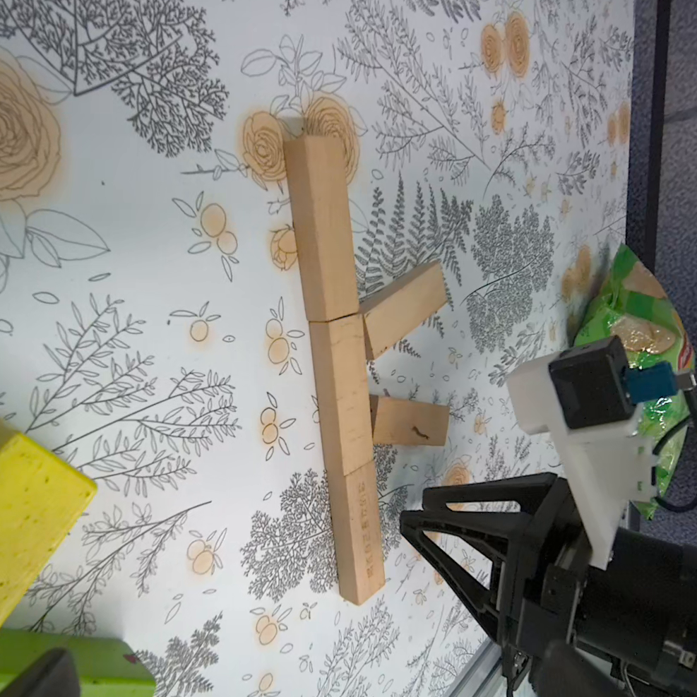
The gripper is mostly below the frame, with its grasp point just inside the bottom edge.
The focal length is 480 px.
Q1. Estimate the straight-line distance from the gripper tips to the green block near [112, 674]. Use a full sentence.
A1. The distance from the fingertips to the green block near [112, 674] is 95 mm.

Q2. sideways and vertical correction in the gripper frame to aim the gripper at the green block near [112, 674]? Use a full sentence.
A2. The sideways and vertical offset from the gripper's axis to the green block near [112, 674] is 62 mm to the left and 60 mm down.

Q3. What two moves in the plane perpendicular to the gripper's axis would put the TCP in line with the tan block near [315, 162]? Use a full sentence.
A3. To aim the arm at the tan block near [315, 162], jog it 7 mm to the right and 81 mm up.

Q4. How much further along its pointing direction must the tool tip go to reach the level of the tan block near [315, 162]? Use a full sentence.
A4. In the gripper's forward direction, the gap from the tips to the tan block near [315, 162] measures 166 mm.

